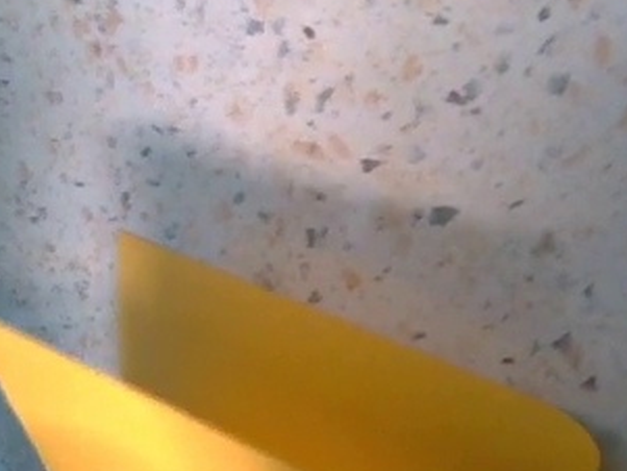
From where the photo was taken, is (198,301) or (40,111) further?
(40,111)

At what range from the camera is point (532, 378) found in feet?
0.283

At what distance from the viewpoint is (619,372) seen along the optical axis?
7.9cm

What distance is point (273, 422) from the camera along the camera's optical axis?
0.377 ft

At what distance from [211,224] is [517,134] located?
53 mm

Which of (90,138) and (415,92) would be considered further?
(90,138)

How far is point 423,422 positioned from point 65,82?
91 millimetres

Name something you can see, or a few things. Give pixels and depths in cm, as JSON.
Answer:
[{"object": "paper", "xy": [353, 438], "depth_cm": 10.4}]

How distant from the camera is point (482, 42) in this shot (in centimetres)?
8.6

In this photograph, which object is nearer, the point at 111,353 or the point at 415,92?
the point at 415,92

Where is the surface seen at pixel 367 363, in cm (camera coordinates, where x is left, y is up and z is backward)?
(-0.7, -1.6, -10.2)

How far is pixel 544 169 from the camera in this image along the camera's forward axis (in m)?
0.083

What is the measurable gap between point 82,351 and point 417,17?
3.88 inches

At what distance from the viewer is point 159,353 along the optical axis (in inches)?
5.35

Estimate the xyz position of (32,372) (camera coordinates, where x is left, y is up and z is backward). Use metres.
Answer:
(0.044, -0.021, -0.125)

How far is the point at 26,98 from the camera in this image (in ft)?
0.518

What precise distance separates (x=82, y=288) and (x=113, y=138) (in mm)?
32

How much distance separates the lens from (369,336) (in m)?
0.102
